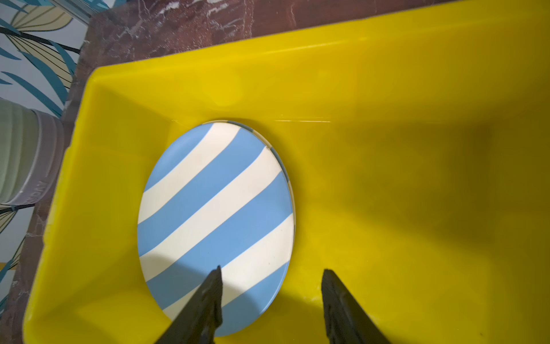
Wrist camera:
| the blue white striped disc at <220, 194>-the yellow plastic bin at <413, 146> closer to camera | the yellow plastic bin |
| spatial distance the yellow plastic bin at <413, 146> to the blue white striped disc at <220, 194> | 18.4 centimetres |
